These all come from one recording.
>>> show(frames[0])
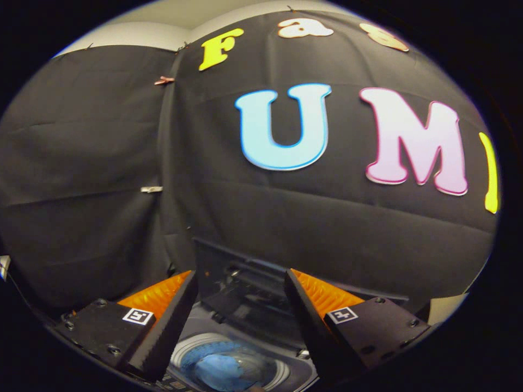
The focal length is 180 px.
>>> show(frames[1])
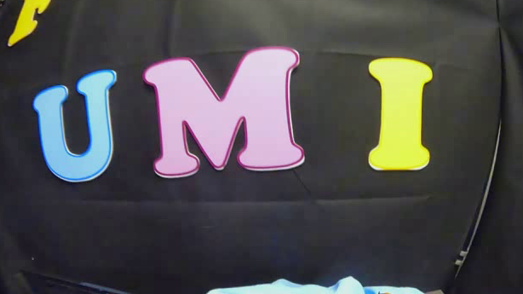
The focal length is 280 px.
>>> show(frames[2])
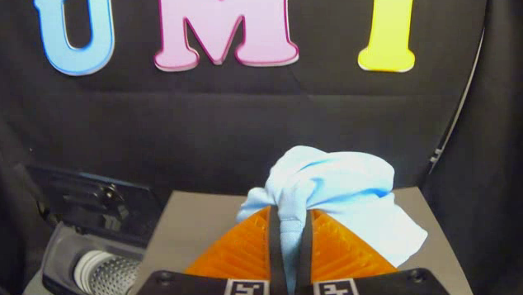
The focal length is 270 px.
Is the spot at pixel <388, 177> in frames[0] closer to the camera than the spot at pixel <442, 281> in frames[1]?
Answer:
yes
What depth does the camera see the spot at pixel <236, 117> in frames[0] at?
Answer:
59.4 centimeters
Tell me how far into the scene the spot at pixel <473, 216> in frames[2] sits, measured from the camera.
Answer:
65.4 centimeters
